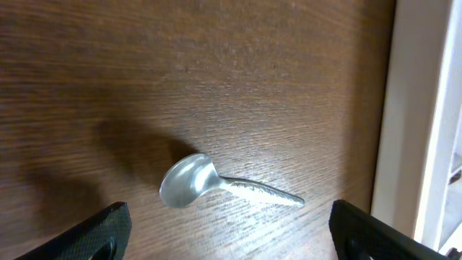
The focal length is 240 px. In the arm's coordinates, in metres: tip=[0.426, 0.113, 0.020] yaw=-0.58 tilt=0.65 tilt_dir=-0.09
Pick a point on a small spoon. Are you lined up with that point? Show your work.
Small spoon: pixel (191, 178)
Where the gripper would land if lowered vertically: (198, 188)
Offset right in the image: about -0.004 m
Offset up in the image: about 0.007 m
Image right, in the arm's axes = (cos(yaw), sin(yaw)) = (cos(-0.58), sin(-0.58)) = (0.836, -0.548)
Image up, in the arm's axes = (-sin(yaw), cos(yaw)) = (0.548, 0.836)
Move = offset right * image right + offset up * image up = -0.004 * (0.836, -0.548) + 0.007 * (0.548, 0.836) = (0.000, 0.008) m
Goal = tip + move = (0.426, 0.113) + (0.000, 0.008) = (0.426, 0.121) m
Distance to move = sqrt(0.000^2 + 0.008^2) = 0.008 m
Lined up (within 0.02 m)? 0.008 < 0.02, so yes
